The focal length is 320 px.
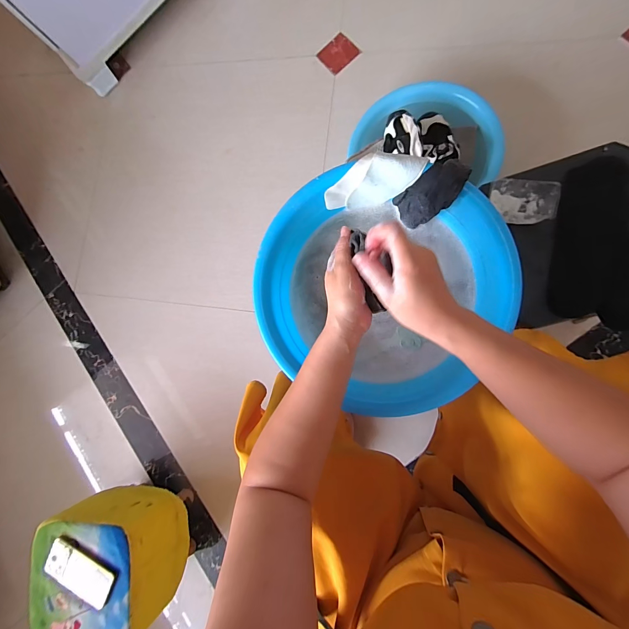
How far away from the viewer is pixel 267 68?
3.223 feet

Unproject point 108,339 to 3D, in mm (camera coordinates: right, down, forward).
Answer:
(-646, 79, 993)

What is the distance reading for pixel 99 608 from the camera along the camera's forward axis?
0.651 metres

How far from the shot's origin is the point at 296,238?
526mm

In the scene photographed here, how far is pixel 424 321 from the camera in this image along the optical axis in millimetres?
324

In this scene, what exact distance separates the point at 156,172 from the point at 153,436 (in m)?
0.841

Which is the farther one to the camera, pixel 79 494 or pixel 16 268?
pixel 79 494

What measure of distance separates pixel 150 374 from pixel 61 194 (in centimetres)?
71.0

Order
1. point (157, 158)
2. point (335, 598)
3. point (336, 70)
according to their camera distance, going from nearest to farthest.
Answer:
point (335, 598) < point (336, 70) < point (157, 158)

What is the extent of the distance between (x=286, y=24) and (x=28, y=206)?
1054 millimetres

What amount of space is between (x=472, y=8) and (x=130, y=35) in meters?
1.049

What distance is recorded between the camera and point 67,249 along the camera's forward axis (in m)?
1.064

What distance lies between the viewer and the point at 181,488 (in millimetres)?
914

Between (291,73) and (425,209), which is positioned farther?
(291,73)

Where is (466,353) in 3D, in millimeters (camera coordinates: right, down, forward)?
(154, 39, 321)

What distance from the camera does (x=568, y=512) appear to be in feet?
1.213

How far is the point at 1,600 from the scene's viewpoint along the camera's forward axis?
1.040m

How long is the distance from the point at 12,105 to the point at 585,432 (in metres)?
1.828

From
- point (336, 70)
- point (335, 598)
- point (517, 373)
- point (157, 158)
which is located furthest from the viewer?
point (157, 158)

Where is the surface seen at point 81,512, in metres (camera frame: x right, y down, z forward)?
(-0.534, 0.454, 0.727)

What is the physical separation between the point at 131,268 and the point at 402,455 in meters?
0.979

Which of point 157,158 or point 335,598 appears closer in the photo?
point 335,598

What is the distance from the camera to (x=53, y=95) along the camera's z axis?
3.755ft
